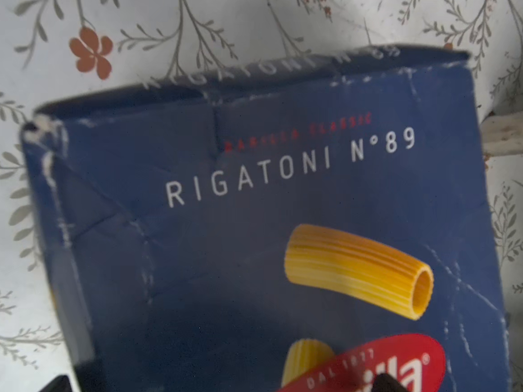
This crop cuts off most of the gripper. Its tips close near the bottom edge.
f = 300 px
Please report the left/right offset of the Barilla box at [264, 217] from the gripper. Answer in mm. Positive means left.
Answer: -12
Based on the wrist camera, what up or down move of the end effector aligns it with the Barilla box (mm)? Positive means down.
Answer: -50
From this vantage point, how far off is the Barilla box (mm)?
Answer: 85
